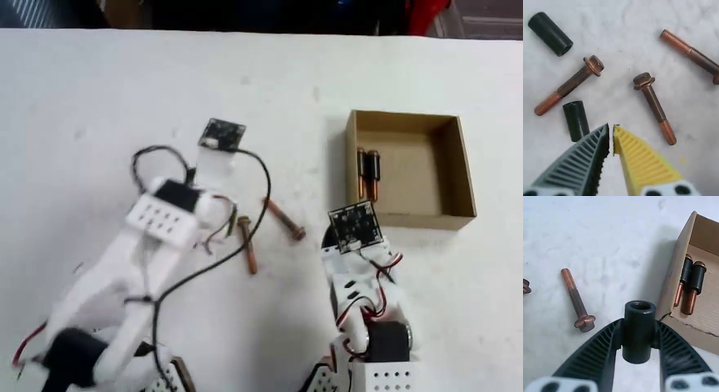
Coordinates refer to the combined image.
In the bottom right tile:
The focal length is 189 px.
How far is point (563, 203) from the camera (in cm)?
27.7
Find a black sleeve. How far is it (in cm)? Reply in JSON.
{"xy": [639, 336], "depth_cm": 11.7}
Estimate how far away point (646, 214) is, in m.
0.31
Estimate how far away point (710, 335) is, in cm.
17.4
